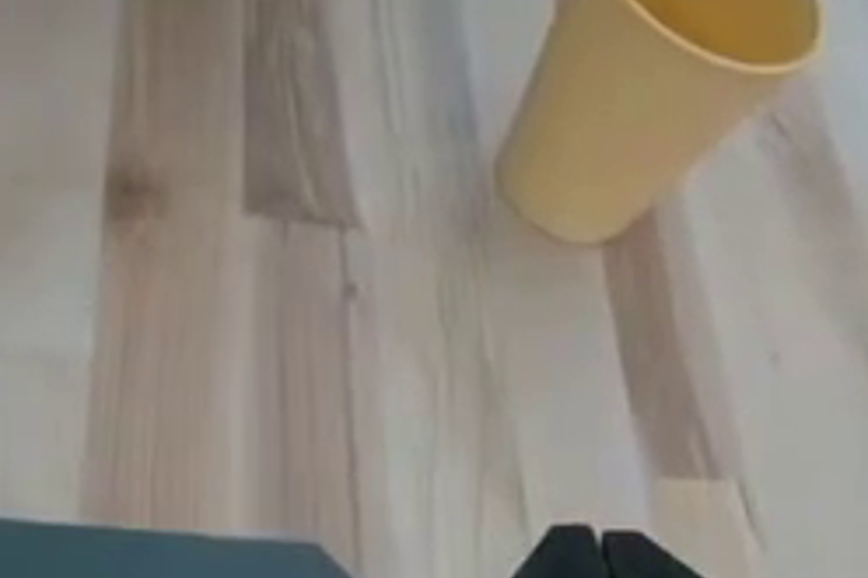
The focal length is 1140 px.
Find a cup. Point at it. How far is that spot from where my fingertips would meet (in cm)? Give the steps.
Where the fingertips would meet: at (603, 573), depth ≈ 10.9 cm
Cup: at (673, 75), depth ≈ 33.5 cm
Forward = object depth - fingertip depth = 33.5 - 10.9 = 22.6 cm
Right of the fingertips ≈ 4.3 cm
Down from the fingertips ≈ -10.8 cm
Total distance = √(forward² + right² + down²) = √(22.6² + 4.3² + (-10.8)²) = 25.4 cm
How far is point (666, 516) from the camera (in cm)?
37.2
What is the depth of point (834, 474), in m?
0.41
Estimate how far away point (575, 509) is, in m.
0.36
